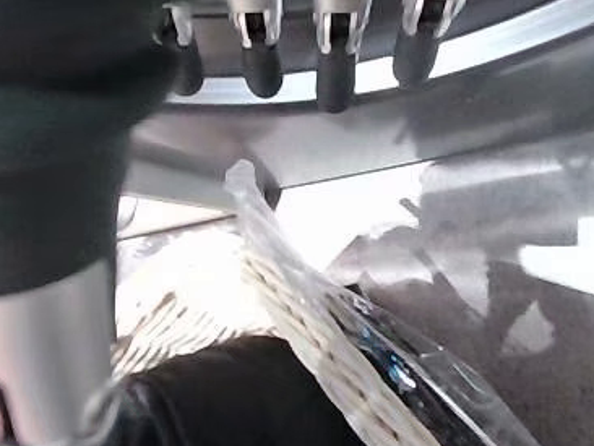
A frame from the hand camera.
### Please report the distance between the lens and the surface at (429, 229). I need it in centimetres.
Roughly 57.7 centimetres.

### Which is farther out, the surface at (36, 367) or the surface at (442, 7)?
The surface at (442, 7), by depth.

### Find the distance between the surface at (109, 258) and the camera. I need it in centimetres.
7.3 centimetres from the camera.

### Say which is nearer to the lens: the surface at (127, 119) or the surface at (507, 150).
The surface at (127, 119), I think.

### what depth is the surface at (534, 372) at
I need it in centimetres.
Approximately 51.7 centimetres.

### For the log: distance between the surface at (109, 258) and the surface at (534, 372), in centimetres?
Around 53.4 centimetres.

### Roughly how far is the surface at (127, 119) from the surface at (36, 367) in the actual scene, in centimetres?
Best guess: 3.9 centimetres.

